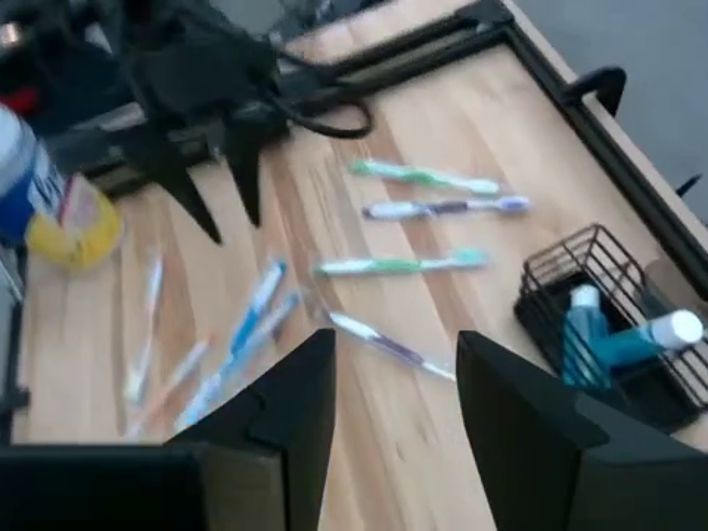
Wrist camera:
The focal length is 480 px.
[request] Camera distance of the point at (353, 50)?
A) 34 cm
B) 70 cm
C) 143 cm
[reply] B
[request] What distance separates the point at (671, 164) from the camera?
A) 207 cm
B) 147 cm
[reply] B
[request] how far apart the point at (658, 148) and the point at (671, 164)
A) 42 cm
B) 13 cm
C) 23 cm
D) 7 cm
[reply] D
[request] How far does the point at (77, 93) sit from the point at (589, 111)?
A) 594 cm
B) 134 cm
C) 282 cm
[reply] B
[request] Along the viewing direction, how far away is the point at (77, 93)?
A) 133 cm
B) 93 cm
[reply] A
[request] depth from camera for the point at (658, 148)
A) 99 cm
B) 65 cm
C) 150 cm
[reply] C
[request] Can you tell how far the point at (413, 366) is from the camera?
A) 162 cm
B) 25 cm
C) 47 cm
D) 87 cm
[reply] C
